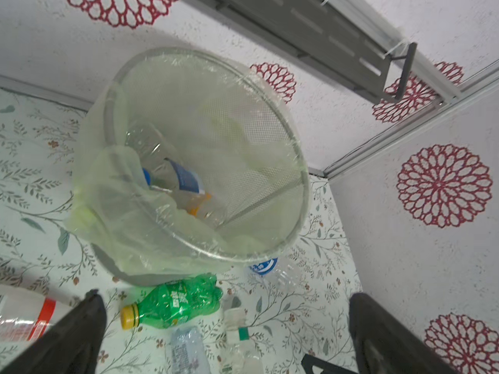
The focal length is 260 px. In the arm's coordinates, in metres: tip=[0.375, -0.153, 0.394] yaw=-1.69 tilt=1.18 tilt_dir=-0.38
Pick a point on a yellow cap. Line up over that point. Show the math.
Yellow cap: pixel (130, 312)
Going straight down, the gripper lands at: (88, 348)
Offset right in the picture ≈ 0.039 m
Offset up in the picture ≈ 0.040 m
Picture right, in the arm's axes = (cos(yaw), sin(yaw)) = (cos(-1.69), sin(-1.69)) = (-0.119, -0.993)
Picture up, in the arm's axes = (-sin(yaw), cos(yaw)) = (0.993, -0.119)
Move = offset right · picture right + offset up · picture up = 0.039 · (-0.119, -0.993) + 0.040 · (0.993, -0.119) = (0.035, -0.043) m
Goal = tip + move = (0.375, -0.153) + (0.035, -0.043) = (0.410, -0.196) m
Length of the move = √(0.035² + (-0.043)²) = 0.055 m
Lined up to begin with (within 0.02 m)? 0.055 ≥ 0.02, so no
